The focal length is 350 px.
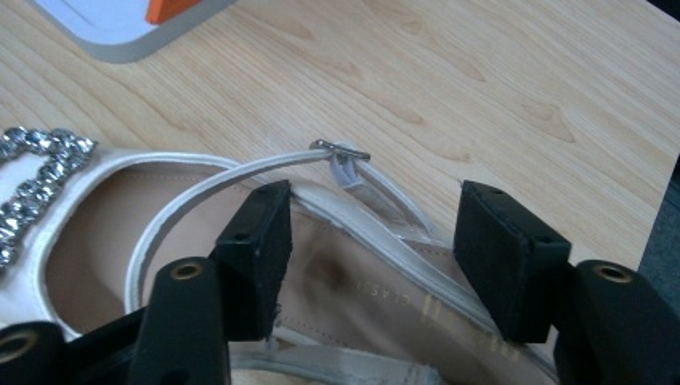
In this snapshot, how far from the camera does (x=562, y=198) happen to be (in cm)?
19.8

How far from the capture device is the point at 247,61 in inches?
7.64

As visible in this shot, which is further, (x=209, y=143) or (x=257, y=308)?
(x=209, y=143)

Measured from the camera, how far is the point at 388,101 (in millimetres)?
201

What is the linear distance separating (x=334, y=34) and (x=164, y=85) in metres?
0.10

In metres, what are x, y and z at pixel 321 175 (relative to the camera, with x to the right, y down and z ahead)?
(-0.009, -0.008, 0.178)

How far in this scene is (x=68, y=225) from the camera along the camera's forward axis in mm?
131

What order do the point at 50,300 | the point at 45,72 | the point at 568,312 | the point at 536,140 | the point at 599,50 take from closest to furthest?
the point at 568,312, the point at 50,300, the point at 45,72, the point at 536,140, the point at 599,50

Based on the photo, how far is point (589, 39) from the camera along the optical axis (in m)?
0.26

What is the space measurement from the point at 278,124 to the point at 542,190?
15.3cm

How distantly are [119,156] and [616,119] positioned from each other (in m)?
0.29

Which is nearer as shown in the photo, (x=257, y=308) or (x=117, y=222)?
(x=257, y=308)

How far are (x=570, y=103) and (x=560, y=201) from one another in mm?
76

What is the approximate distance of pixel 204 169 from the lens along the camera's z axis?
0.489 feet

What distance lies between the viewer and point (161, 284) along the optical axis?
0.06 m

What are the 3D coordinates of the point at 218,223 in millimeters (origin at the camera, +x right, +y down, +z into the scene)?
(-53, 14, 152)

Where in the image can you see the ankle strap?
(241, 172)

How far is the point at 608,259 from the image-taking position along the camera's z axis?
0.619 ft
